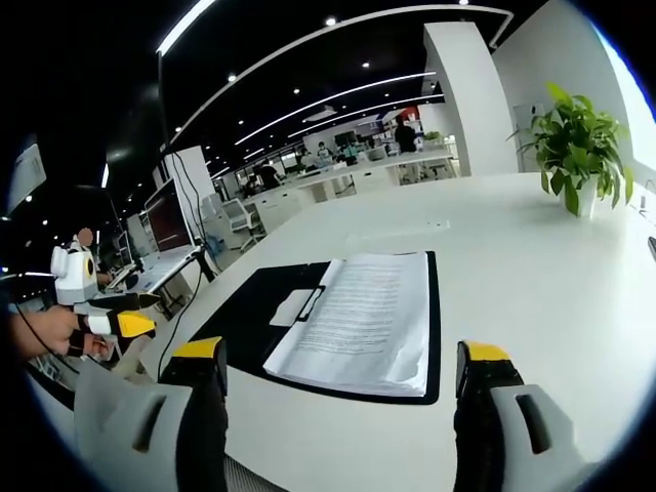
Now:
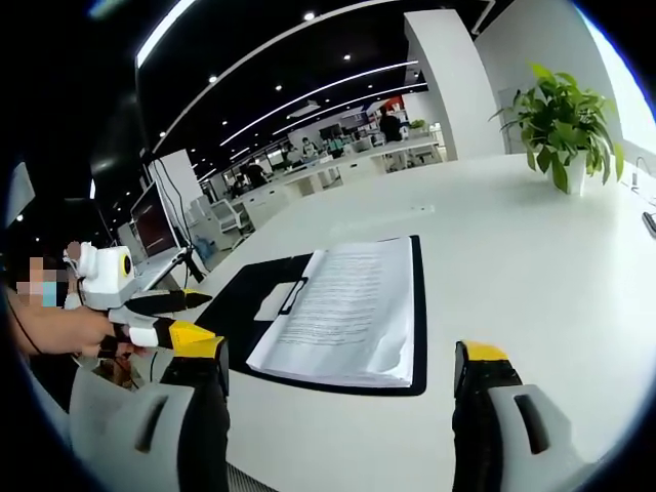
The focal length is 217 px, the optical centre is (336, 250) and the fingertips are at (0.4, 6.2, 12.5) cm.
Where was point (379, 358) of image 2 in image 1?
[398, 368]
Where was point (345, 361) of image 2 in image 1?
[364, 370]
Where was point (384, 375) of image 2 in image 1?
[402, 385]
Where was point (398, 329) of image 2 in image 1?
[415, 342]
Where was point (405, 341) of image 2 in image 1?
[422, 353]
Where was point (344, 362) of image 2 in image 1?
[363, 371]
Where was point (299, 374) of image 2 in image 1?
[317, 381]
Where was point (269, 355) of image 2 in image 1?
[286, 360]
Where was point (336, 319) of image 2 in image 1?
[355, 329]
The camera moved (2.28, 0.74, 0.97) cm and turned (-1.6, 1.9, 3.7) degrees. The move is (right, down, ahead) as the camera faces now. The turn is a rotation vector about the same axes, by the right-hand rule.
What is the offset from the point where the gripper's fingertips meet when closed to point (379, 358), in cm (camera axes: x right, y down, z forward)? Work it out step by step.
Match in image 1: (398, 368)
Lens distortion: too large to triangulate
Depth: about 19.7 cm
Right of the camera: about 4.3 cm
Down from the camera: about 10.9 cm
From the fingertips = (right, down, depth) - fingertips = (4.3, 10.9, 19.7) - (0.4, 6.2, 12.5) = (3.9, 4.7, 7.2) cm
Between the fingers? no
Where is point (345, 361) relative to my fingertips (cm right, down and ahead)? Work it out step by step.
Match in image 1: (364, 370)
Lens distortion: too large to triangulate
Depth: about 21.4 cm
Right of the camera: about 1.0 cm
Down from the camera: about 12.0 cm
From the fingertips = (right, down, depth) - fingertips = (1.0, 12.0, 21.4) - (0.4, 6.2, 12.5) = (0.6, 5.8, 8.9) cm
Between the fingers? no
